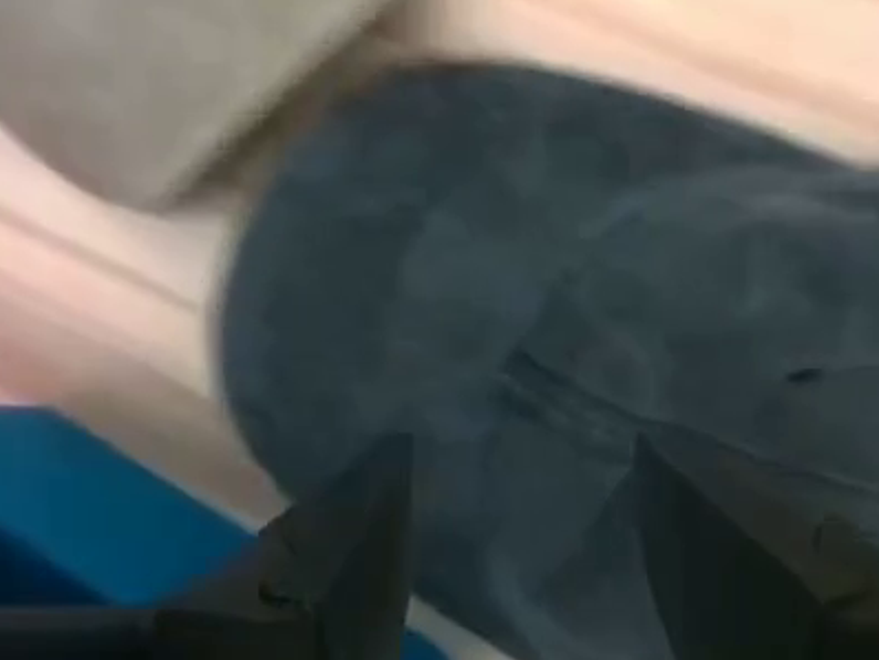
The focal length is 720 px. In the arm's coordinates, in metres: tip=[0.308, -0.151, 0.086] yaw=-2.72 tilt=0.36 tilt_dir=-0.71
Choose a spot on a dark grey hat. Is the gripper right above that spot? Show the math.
Dark grey hat: pixel (645, 312)
Where the gripper would land: (550, 412)
Gap right in the picture ≈ 0.020 m
Gap up in the picture ≈ 0.023 m
Picture right, in the arm's axes = (cos(yaw), sin(yaw)) = (cos(-2.72), sin(-2.72)) = (-0.912, -0.409)
Picture up, in the arm's axes = (-sin(yaw), cos(yaw)) = (0.409, -0.912)
Move = gap right × picture right + gap up × picture up = 0.020 × (-0.912, -0.409) + 0.023 × (0.409, -0.912) = (-0.009, -0.029) m
New position = tip + move = (0.308, -0.151) + (-0.009, -0.029) = (0.299, -0.180) m
Distance to move = √((-0.009)² + (-0.029)²) = 0.030 m
Lined up (within 0.02 m)? 0.030 ≥ 0.02, so no
